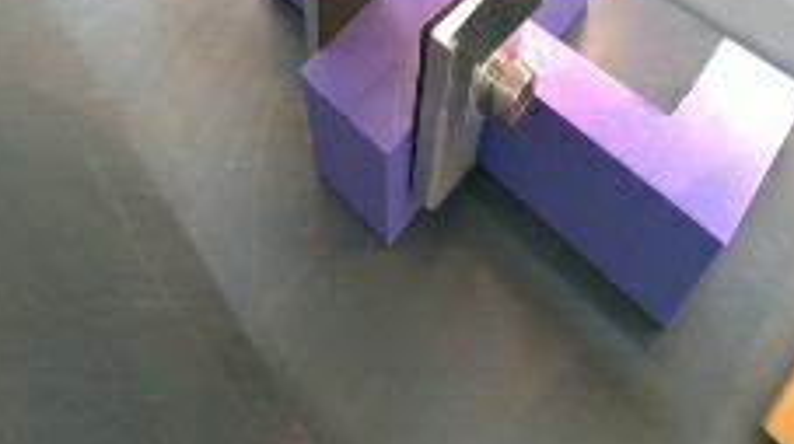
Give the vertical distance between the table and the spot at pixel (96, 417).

About 4.2 cm.

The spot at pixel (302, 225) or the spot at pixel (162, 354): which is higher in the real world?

The spot at pixel (162, 354).

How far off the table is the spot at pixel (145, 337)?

About 3.0 cm.

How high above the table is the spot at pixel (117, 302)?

About 3.2 cm.

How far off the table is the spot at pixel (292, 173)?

About 0.0 cm.

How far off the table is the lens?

About 12.6 cm.

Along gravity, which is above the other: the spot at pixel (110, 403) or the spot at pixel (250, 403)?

The spot at pixel (110, 403).

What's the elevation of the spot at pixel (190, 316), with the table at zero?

About 1.9 cm.

